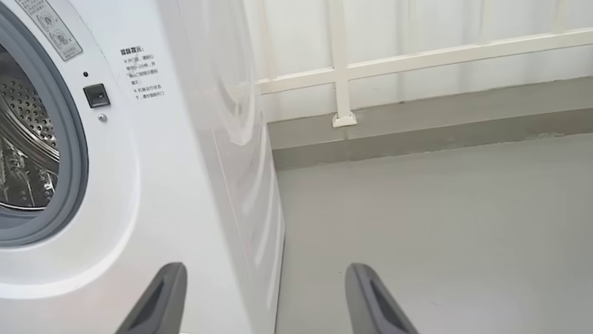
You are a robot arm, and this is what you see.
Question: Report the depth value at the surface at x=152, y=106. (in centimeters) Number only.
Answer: 40.3

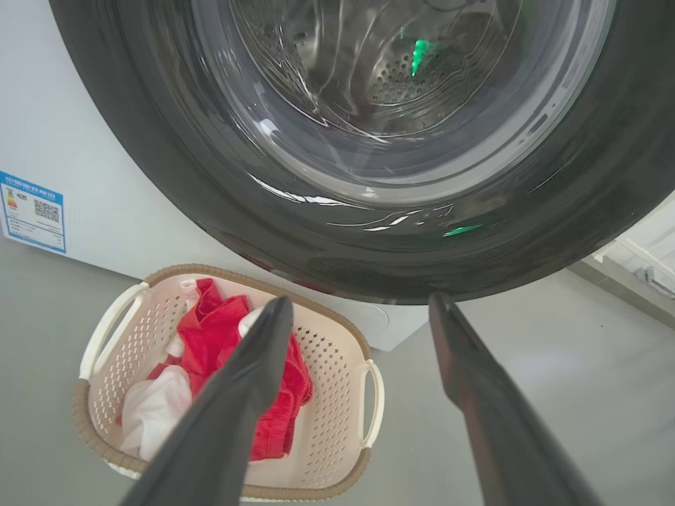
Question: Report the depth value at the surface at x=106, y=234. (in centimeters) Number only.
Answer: 45.5

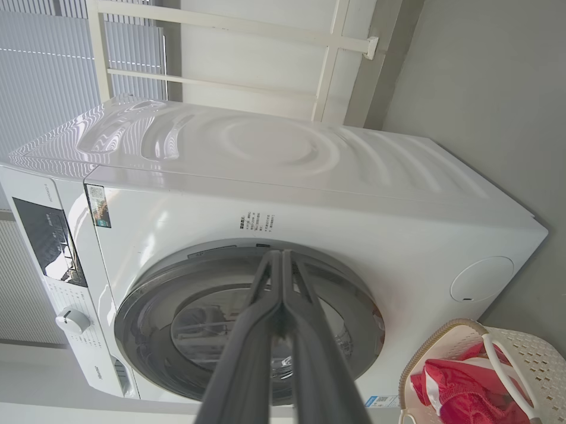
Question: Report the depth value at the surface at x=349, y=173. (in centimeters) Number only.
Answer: 52.6

